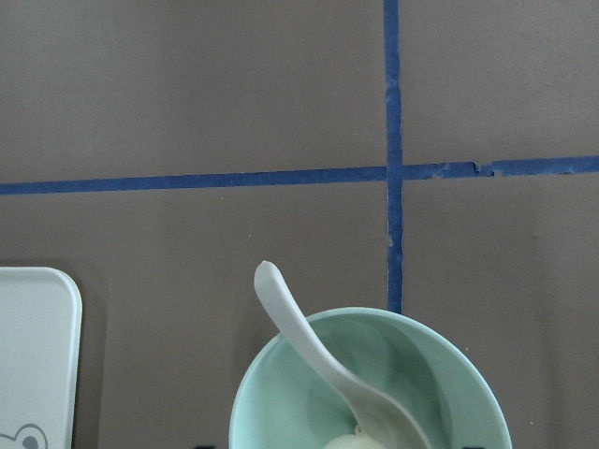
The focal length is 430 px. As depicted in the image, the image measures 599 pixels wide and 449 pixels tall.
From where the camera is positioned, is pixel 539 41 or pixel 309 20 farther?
pixel 309 20

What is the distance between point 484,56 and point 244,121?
0.164m

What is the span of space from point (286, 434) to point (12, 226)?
27.9cm

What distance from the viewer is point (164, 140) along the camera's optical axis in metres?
0.326

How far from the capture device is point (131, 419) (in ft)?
0.989

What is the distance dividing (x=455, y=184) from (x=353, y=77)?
3.94 inches

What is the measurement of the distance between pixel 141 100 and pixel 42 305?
0.173m

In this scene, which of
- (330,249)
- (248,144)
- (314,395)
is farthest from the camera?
(248,144)

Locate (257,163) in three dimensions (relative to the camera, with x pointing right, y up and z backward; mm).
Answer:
(-30, 42, -304)

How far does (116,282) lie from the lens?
32.0 cm

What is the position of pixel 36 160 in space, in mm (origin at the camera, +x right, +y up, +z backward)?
(-218, 52, -356)

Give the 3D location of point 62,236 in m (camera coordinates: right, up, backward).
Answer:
(-0.187, -0.010, -0.338)

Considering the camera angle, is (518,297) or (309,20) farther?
(309,20)

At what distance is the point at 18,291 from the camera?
13.14 inches

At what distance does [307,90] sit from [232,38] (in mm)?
75

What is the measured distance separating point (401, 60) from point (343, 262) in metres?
0.140

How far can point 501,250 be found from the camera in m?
0.255

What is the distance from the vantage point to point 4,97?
1.234 feet

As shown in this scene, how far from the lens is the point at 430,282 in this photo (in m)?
0.263

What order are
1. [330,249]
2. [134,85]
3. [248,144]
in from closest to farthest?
1. [330,249]
2. [248,144]
3. [134,85]

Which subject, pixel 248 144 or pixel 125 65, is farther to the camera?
pixel 125 65

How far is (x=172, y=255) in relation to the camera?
311 mm

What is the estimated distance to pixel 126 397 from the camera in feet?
1.000
